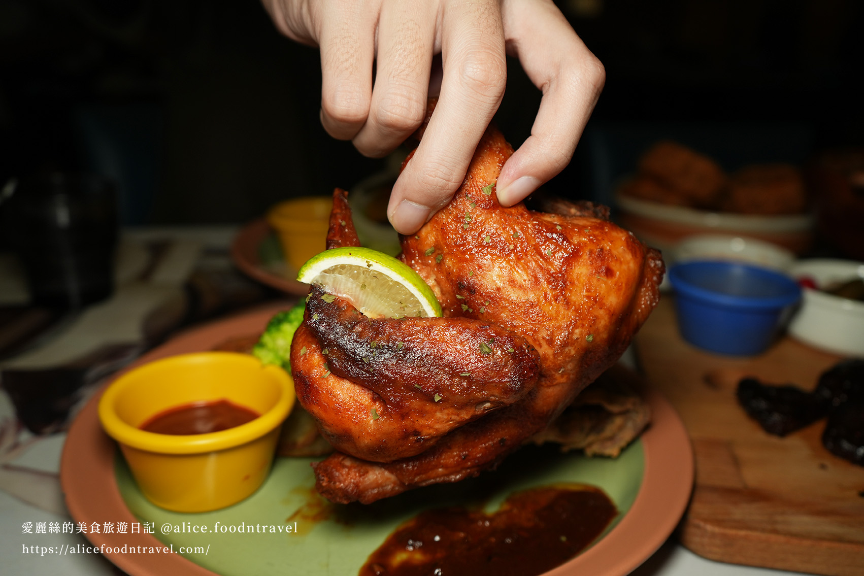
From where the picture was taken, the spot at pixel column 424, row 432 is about 25.8cm away.
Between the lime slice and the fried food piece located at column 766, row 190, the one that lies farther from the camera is the fried food piece.
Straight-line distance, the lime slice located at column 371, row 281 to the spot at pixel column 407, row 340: 2.5cm.
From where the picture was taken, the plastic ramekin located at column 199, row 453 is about 28.4cm away.
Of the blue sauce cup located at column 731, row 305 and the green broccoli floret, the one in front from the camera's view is the green broccoli floret.
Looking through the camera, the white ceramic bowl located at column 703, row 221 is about 52.9cm away.
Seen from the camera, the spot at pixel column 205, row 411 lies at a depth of 32.2cm.
